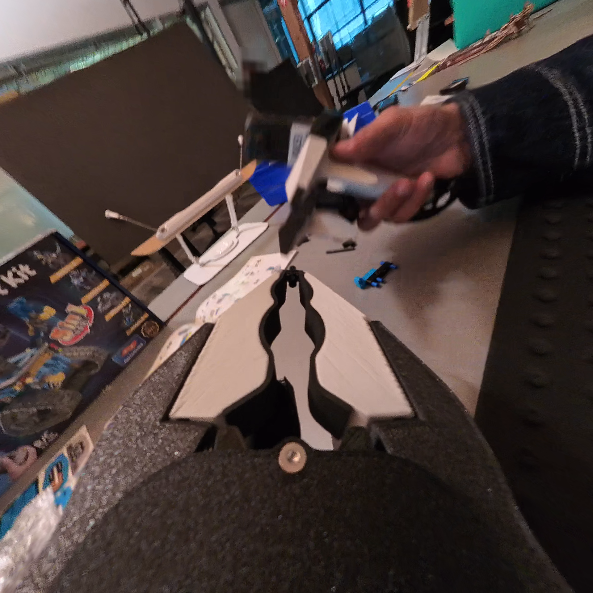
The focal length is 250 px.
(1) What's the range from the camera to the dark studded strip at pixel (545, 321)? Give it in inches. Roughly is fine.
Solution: 6 in
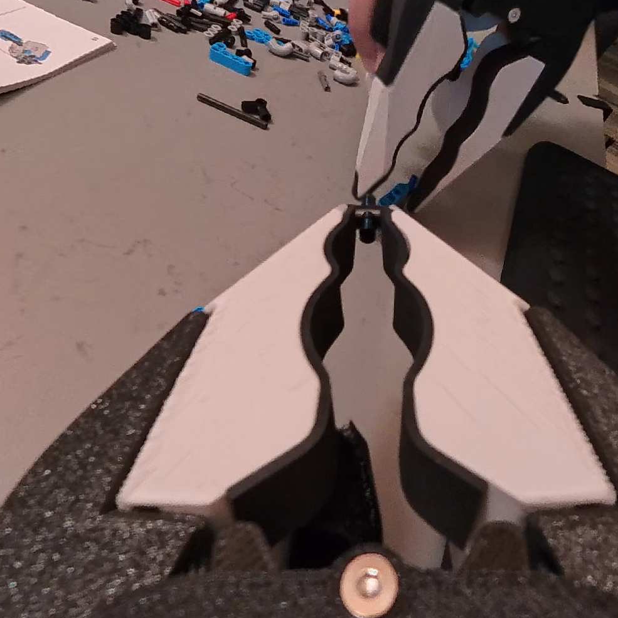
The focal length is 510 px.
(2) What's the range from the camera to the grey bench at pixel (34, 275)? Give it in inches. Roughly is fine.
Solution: 9 in
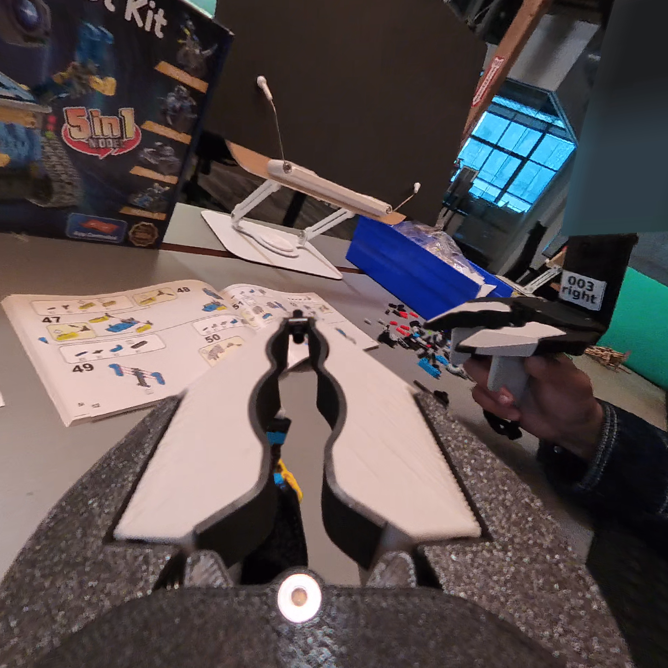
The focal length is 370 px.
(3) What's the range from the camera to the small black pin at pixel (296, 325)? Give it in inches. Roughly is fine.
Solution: 5 in
